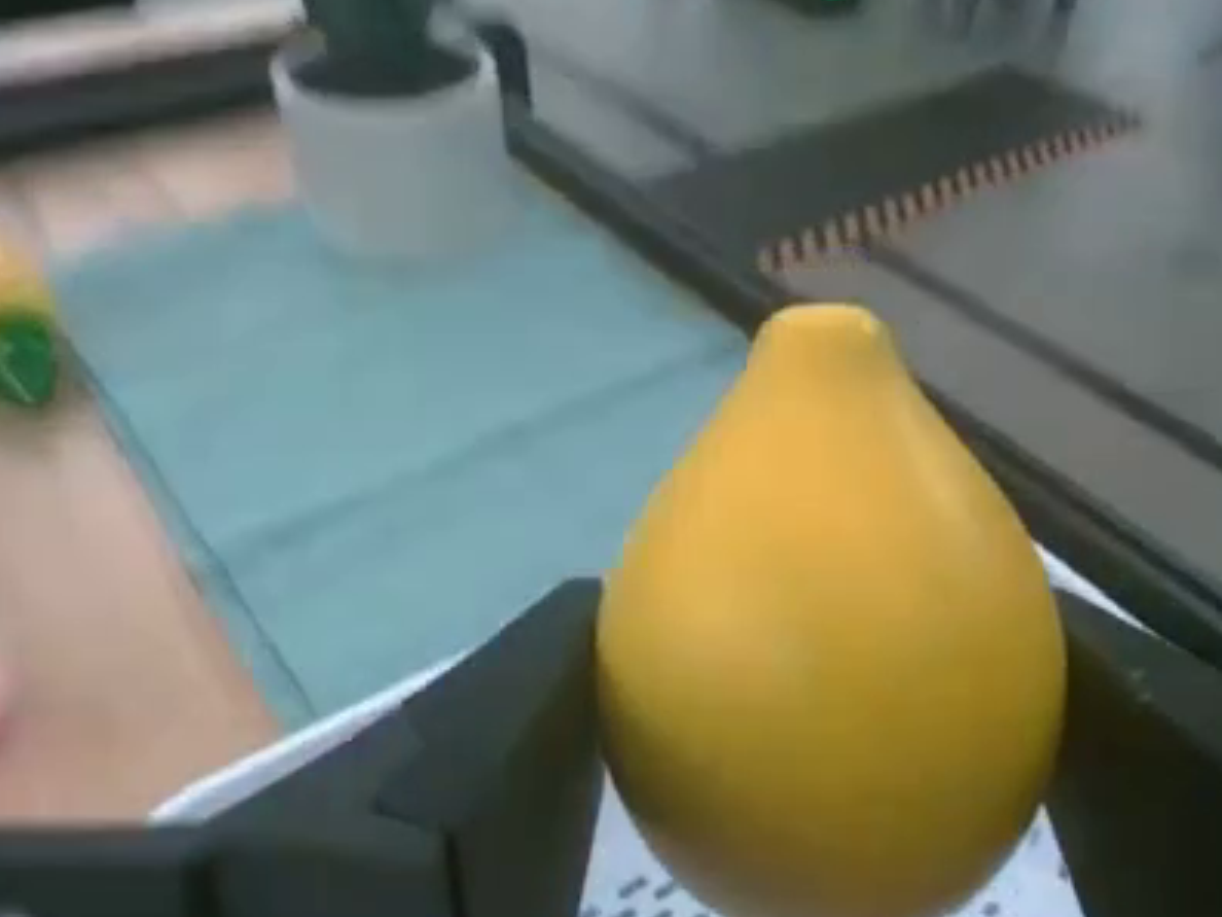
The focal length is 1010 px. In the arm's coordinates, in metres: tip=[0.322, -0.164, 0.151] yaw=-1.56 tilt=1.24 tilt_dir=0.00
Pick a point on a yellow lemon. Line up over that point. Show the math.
Yellow lemon: at (831, 634)
Where the gripper would land: (815, 644)
Offset right in the image ≈ -0.002 m
Offset up in the image ≈ -0.018 m
Image right, in the arm's axes = (cos(yaw), sin(yaw)) = (cos(-1.56), sin(-1.56)) = (0.011, -1.000)
Image up, in the arm's axes = (-sin(yaw), cos(yaw)) = (1.000, 0.011)
Move = offset right × image right + offset up × image up = -0.002 × (0.011, -1.000) + (-0.018) × (1.000, 0.011) = (-0.018, 0.002) m
Goal = tip + move = (0.322, -0.164) + (-0.018, 0.002) = (0.304, -0.162) m
Length of the move = √((-0.018)² + 0.002²) = 0.018 m
Lined up before moving (within 0.02 m)? 0.018 < 0.02, so yes
